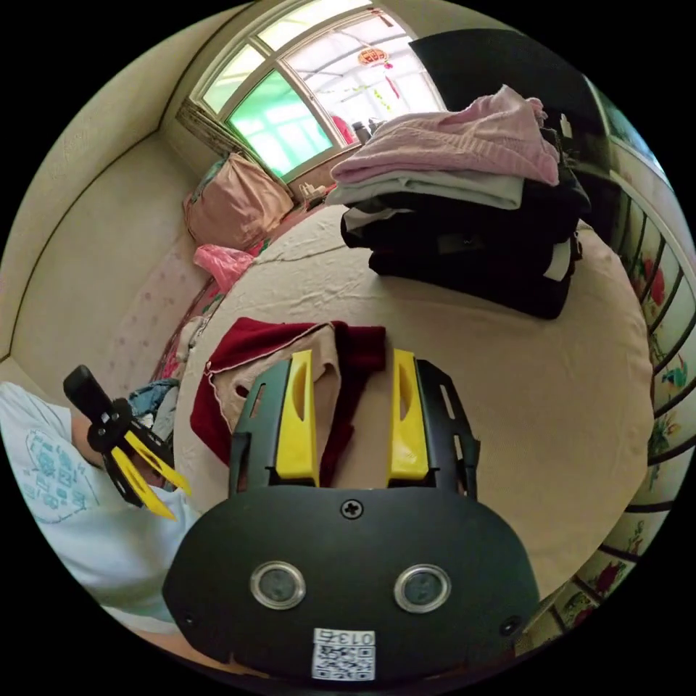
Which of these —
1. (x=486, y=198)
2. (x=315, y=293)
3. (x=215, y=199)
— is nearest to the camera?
(x=486, y=198)

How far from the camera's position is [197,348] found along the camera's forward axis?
29.66 inches

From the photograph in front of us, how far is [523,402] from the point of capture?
0.182m

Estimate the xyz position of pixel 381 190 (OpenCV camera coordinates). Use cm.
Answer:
(4.5, -23.0, 23.1)

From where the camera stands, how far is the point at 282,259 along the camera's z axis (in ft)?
2.391

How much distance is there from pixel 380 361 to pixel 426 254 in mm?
182

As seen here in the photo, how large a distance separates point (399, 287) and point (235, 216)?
6.737 ft

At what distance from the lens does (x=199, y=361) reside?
0.670m

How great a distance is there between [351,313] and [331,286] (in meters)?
0.125

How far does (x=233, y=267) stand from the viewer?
105.8cm

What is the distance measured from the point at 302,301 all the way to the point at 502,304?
1.401 feet

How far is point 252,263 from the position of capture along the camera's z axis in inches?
36.33

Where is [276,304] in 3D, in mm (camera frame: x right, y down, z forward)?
(-212, -145, 558)

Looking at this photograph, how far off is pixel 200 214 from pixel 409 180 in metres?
2.564

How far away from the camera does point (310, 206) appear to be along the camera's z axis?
1.306 meters

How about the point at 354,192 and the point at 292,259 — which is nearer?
the point at 354,192

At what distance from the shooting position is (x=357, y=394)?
289mm

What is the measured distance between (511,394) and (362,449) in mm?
199

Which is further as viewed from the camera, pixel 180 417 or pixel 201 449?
pixel 180 417

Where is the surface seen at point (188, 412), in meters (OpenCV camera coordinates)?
(-0.544, 0.194, 0.541)

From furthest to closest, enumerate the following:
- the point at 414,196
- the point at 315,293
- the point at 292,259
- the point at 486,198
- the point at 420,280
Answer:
the point at 292,259 > the point at 315,293 > the point at 420,280 > the point at 414,196 > the point at 486,198

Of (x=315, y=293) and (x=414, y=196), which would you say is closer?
(x=414, y=196)

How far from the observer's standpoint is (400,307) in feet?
1.105
